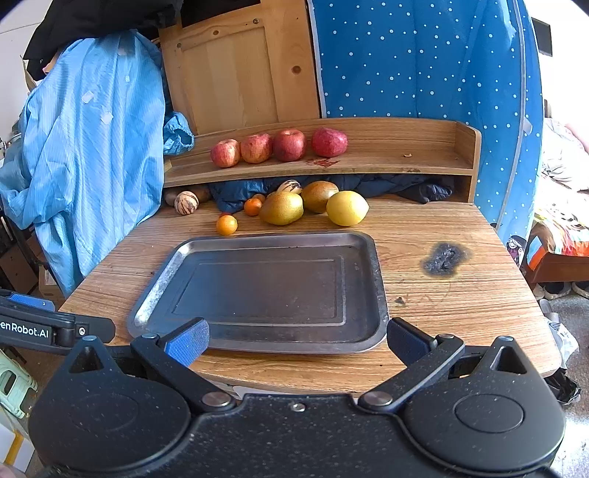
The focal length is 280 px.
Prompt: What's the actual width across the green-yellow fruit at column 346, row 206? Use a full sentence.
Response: A gripper closing on the green-yellow fruit at column 346, row 206 needs an opening of about 2.4 inches.

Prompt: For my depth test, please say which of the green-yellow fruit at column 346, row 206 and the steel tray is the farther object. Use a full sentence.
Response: Seen from the camera, of the green-yellow fruit at column 346, row 206 and the steel tray the further one is the green-yellow fruit.

